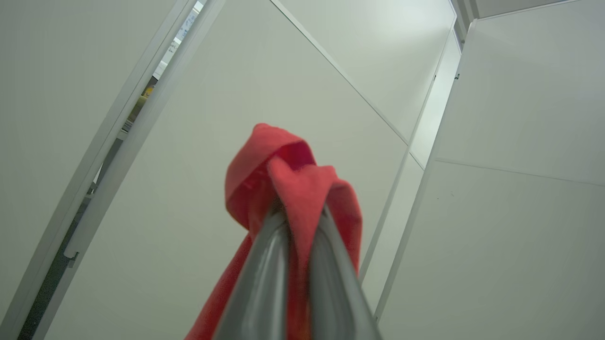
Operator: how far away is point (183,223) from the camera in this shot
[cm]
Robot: about 56.0 cm
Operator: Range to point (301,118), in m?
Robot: about 0.745 m
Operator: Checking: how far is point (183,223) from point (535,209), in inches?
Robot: about 41.2 in
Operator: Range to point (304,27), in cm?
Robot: about 69.4 cm
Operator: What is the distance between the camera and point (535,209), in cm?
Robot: about 69.8 cm
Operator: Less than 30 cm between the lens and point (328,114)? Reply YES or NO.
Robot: NO
